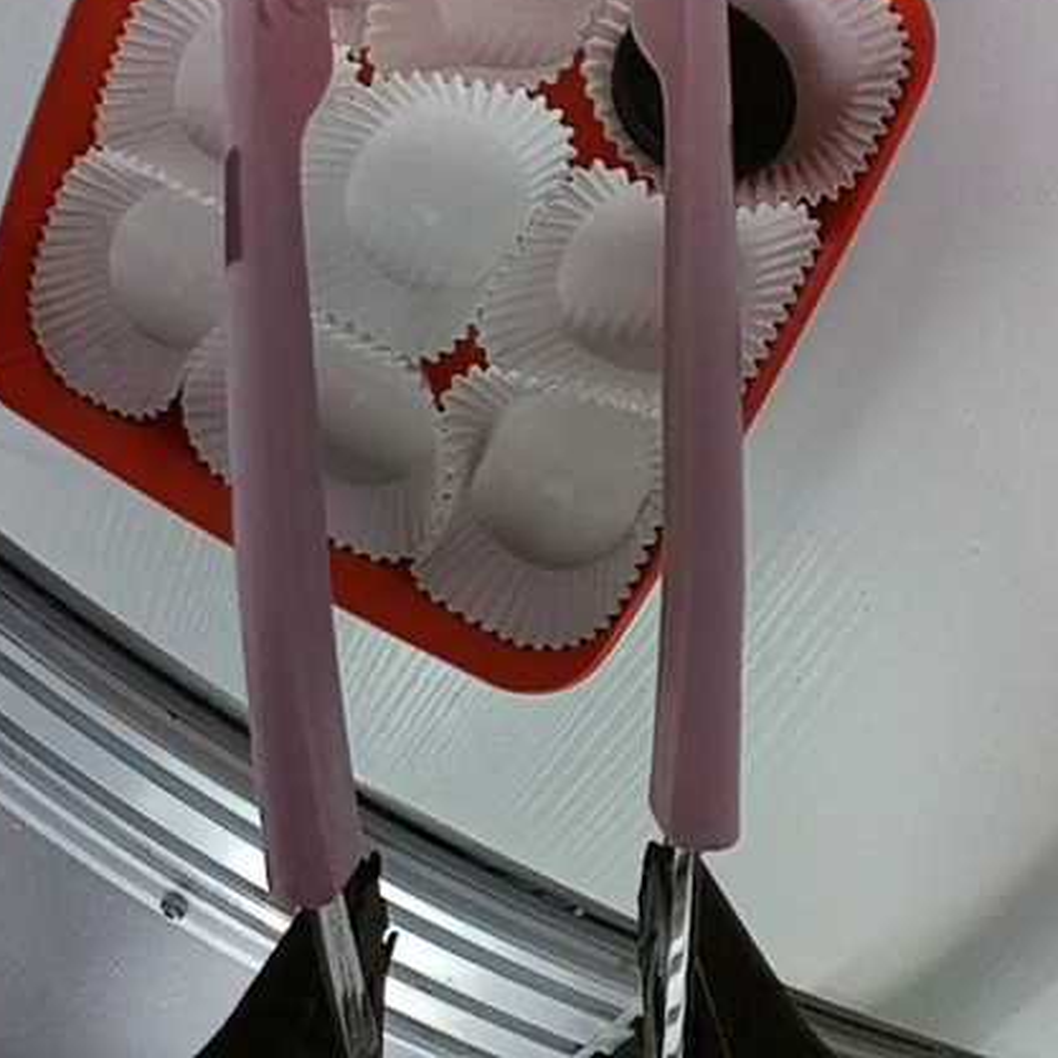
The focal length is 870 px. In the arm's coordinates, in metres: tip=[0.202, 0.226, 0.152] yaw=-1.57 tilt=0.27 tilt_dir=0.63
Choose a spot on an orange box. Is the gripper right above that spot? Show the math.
Orange box: at (534, 668)
Going straight down, the gripper lands at: (593, 524)
Gap right in the picture: about -0.011 m
Gap up in the picture: about -0.026 m
Picture right, in the arm's axes = (cos(yaw), sin(yaw)) = (cos(-1.57), sin(-1.57)) = (0.001, -1.000)
Picture up, in the arm's axes = (-sin(yaw), cos(yaw)) = (1.000, 0.001)
Move = gap right * picture right + gap up * picture up = -0.011 * (0.001, -1.000) + (-0.026) * (1.000, 0.001) = (-0.026, 0.011) m
Target = tip + move = (0.202, 0.226) + (-0.026, 0.011) = (0.176, 0.237) m
Length of the move = sqrt((-0.026)^2 + 0.011^2) = 0.028 m
Lined up (within 0.02 m)? 0.028 >= 0.02, so no
